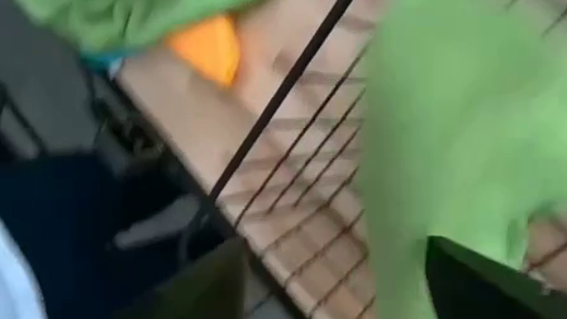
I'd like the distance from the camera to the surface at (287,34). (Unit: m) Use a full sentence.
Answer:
In this image, the depth of the surface at (287,34) is roughly 0.312 m.
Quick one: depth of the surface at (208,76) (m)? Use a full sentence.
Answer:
The z-distance from the camera to the surface at (208,76) is 0.346 m.
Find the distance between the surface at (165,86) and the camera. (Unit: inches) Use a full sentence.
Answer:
The surface at (165,86) is at a depth of 15.5 in.
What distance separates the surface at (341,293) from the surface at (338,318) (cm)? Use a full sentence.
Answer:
Measured point to point, the surface at (341,293) and the surface at (338,318) are 2.6 cm apart.
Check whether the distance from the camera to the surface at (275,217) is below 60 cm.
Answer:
yes
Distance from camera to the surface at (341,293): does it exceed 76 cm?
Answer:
no
